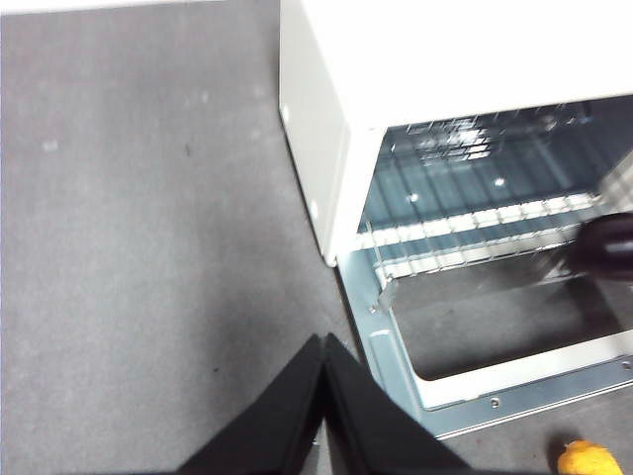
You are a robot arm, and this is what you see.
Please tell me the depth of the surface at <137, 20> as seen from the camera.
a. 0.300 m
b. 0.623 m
b. 0.623 m

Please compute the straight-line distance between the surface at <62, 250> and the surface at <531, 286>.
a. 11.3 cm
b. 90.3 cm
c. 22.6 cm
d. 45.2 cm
d. 45.2 cm

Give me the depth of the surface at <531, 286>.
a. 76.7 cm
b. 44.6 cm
b. 44.6 cm

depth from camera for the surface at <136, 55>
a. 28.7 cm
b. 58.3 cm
b. 58.3 cm

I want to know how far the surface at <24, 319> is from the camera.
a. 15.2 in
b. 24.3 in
a. 15.2 in

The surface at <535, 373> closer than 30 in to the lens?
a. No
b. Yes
b. Yes

